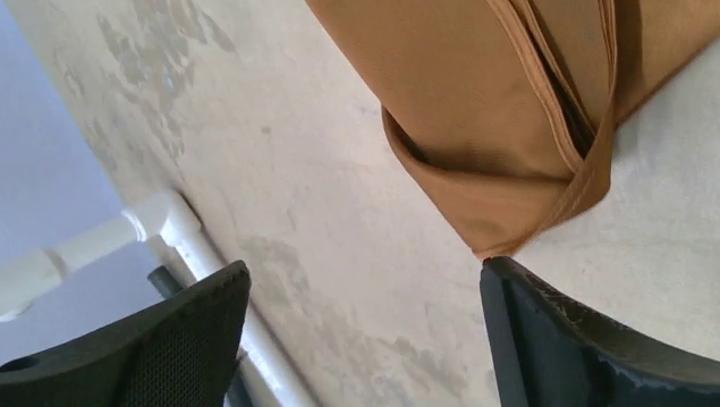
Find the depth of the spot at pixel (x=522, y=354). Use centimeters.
Approx. 11.7 centimeters.
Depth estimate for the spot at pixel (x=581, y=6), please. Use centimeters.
Approx. 16.1 centimeters.
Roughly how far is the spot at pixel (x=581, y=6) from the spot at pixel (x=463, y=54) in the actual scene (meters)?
Approx. 0.050 meters.
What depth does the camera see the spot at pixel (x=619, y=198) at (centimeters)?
Approx. 19.1 centimeters.
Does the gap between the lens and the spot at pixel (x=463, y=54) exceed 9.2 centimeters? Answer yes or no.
Yes.
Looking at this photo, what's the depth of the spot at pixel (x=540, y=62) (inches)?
Approx. 6.8 inches.
